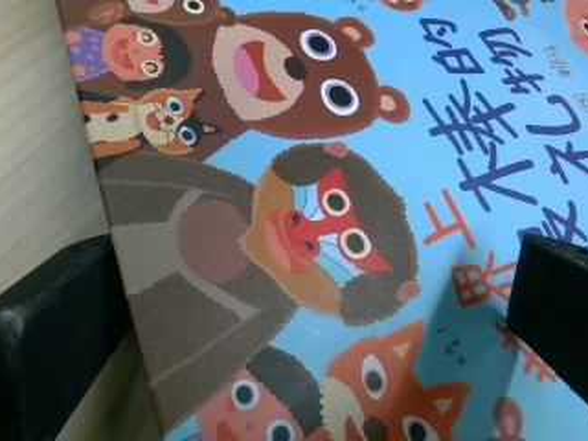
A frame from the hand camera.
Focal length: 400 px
Along the camera's viewing axis, pixel x=232, y=397 is 70mm out.
Relative to the camera, the cover at x=445, y=182 sits at a depth of 101mm.
The estimated depth of pixel x=570, y=151 from the camera is 124mm.
The actual distance between pixel x=419, y=267 and the cover at x=445, y=182 is close to 25mm.
Measured from the camera, pixel x=548, y=283 is 81mm away.
